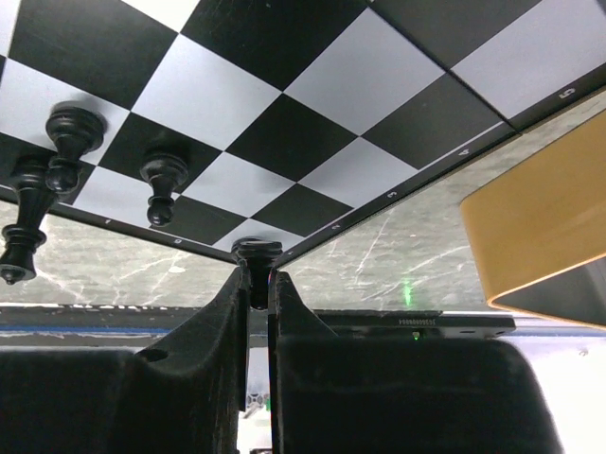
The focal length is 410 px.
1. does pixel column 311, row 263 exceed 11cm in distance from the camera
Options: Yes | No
Yes
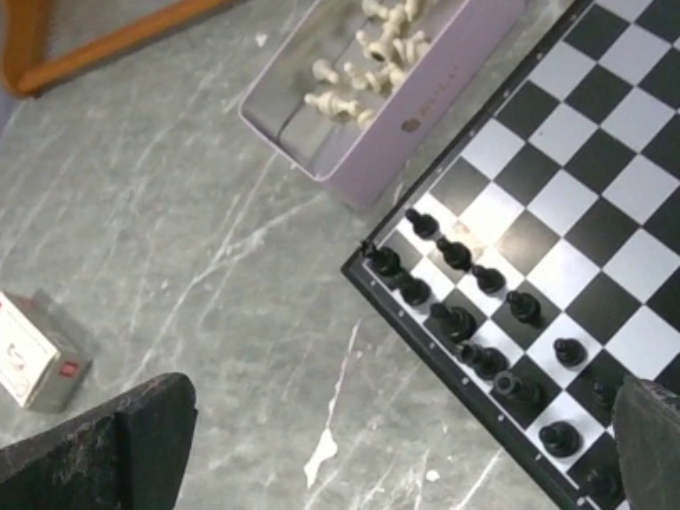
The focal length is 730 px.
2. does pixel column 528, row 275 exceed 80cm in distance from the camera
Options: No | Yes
No
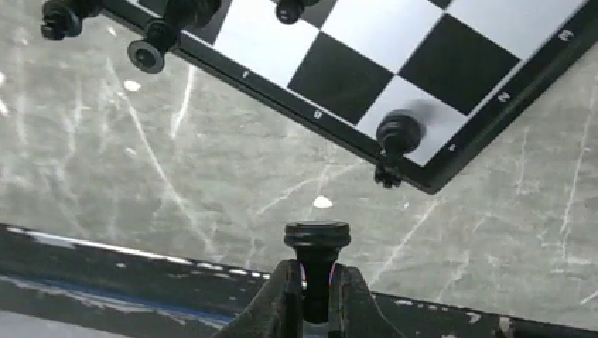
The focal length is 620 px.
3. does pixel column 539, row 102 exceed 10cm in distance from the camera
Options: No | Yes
Yes
